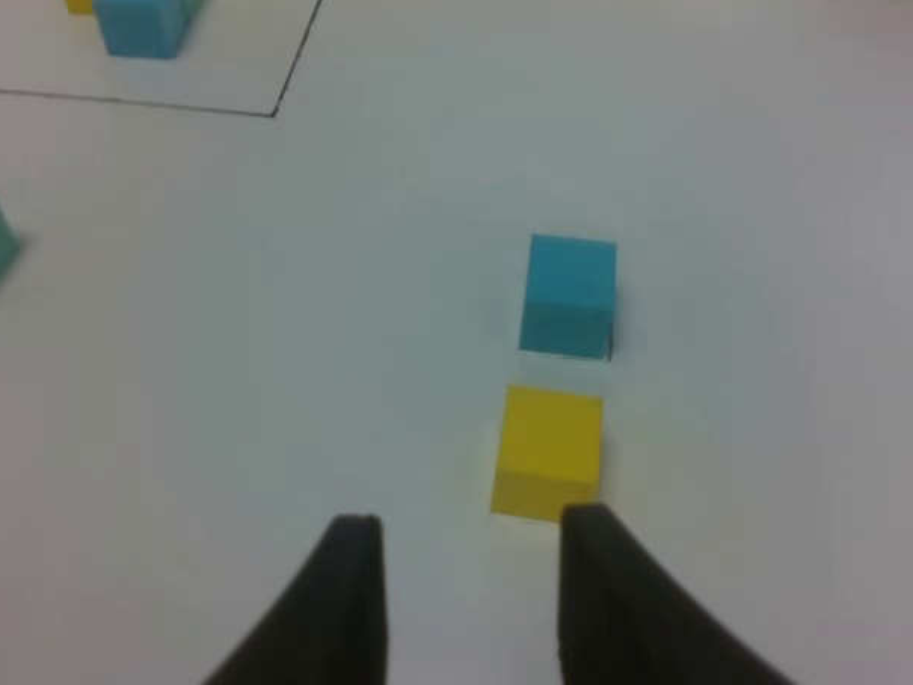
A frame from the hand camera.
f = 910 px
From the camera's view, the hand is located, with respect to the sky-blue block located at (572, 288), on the left.
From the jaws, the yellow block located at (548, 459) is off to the right as seen in the photo.
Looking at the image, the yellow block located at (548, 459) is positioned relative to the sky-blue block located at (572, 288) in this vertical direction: down.
